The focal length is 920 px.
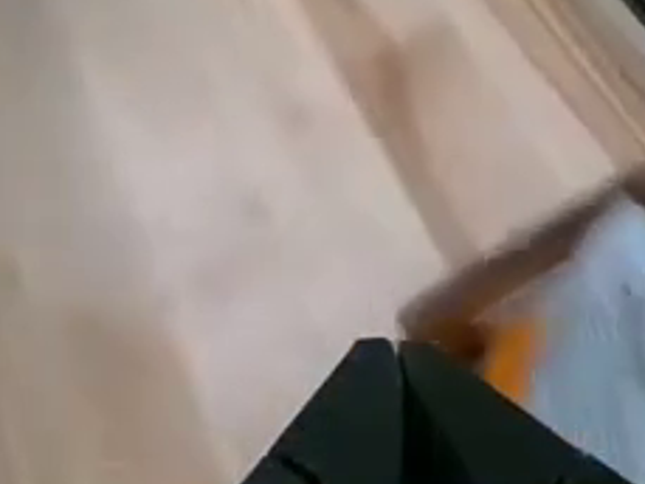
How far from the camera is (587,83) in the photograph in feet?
0.95

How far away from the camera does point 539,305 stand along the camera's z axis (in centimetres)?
20.2

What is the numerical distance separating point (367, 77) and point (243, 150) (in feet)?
0.17

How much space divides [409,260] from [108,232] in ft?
0.36

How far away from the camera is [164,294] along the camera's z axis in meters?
0.30

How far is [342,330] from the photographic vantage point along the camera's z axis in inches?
10.89

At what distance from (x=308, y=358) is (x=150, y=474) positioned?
0.06m

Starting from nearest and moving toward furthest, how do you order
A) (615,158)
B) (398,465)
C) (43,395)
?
1. (398,465)
2. (615,158)
3. (43,395)

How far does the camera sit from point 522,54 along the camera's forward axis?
30.2 cm

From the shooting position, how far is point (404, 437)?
0.08 m

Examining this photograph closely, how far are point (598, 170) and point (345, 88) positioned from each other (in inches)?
3.66

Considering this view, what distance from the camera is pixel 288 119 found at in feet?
1.05

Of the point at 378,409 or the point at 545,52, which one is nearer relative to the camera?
the point at 378,409

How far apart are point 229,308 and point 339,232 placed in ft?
0.14

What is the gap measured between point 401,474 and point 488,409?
1.1 centimetres

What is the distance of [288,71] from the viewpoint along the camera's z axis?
329 millimetres

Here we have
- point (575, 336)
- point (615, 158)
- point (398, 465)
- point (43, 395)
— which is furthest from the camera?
point (43, 395)

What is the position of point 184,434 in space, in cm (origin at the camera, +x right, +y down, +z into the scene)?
(-4.2, 5.8, 27.7)

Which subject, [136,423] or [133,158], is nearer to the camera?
[136,423]

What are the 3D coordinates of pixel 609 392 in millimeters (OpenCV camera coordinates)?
(58, 30, 184)

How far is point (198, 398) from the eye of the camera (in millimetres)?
281

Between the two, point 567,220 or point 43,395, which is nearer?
point 567,220

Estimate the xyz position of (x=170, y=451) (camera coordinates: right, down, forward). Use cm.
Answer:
(-4.6, 6.3, 27.6)
